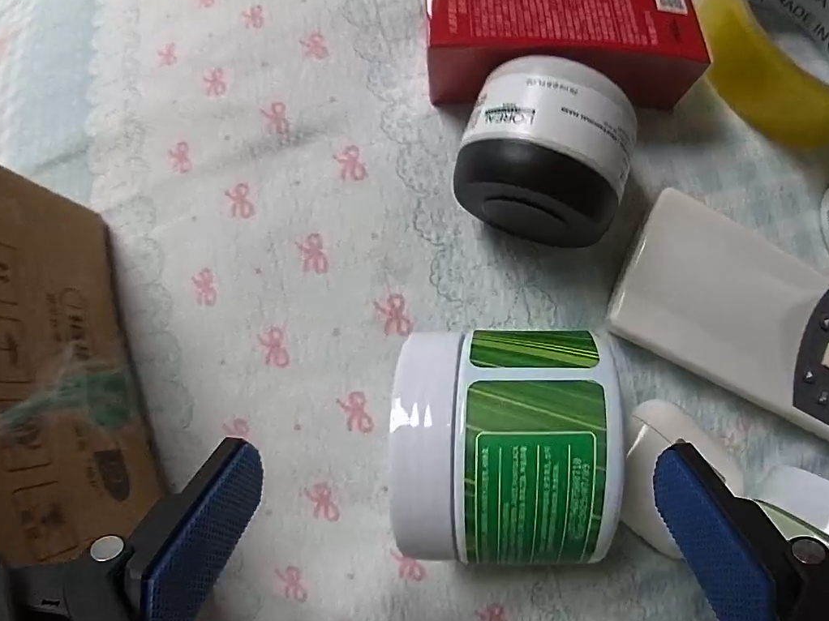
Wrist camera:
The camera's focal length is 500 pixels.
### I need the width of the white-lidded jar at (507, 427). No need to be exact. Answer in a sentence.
The real-world width of the white-lidded jar at (507, 427) is close to 6 centimeters.

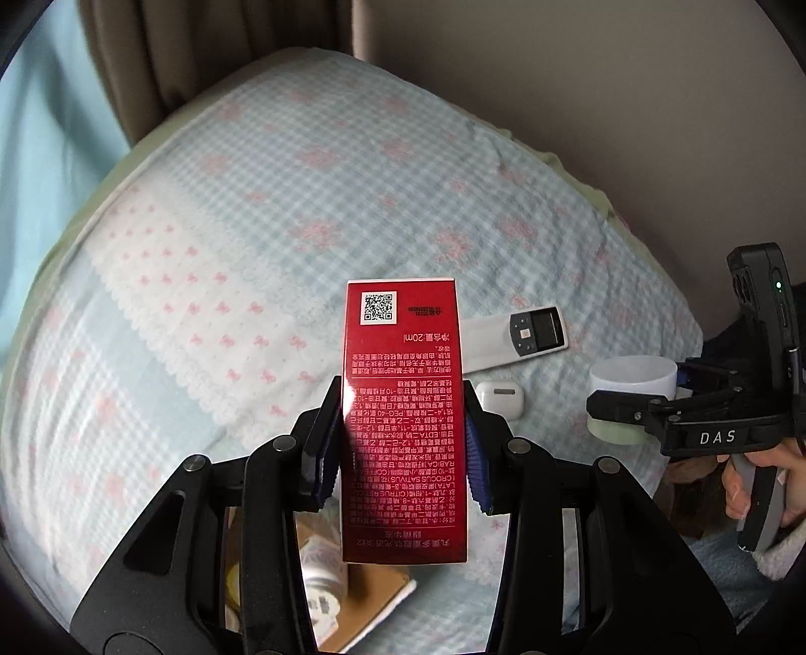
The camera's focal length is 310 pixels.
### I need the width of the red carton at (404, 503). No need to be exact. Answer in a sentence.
The real-world width of the red carton at (404, 503) is close to 4 centimeters.

